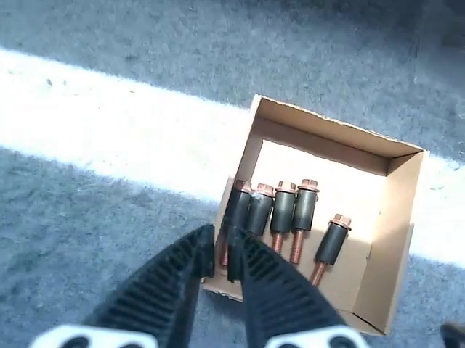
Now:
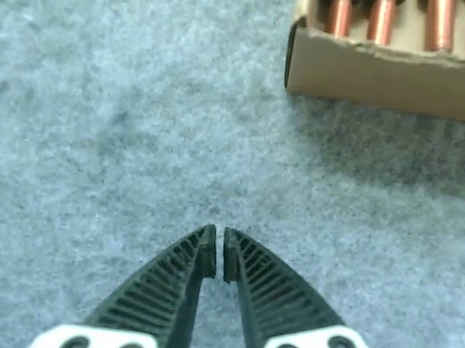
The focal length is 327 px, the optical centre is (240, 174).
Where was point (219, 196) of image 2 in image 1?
hidden
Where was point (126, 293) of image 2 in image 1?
on the gripper
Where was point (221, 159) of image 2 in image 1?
hidden
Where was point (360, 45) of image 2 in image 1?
[222, 292]
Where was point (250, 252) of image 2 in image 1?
on the gripper
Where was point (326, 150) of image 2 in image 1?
[216, 302]
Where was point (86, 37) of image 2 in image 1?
[96, 227]
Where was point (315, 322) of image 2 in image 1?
on the gripper
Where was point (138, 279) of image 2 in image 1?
on the gripper
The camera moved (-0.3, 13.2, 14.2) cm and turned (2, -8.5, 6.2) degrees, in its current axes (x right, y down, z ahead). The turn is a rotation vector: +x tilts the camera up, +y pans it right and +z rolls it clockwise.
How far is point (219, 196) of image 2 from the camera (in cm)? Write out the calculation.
Match in image 1: hidden, so can't triangulate
Depth: about 14.0 cm
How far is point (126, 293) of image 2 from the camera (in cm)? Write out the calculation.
Match in image 1: it moves with the camera, so can't triangulate
Depth: about 8.9 cm
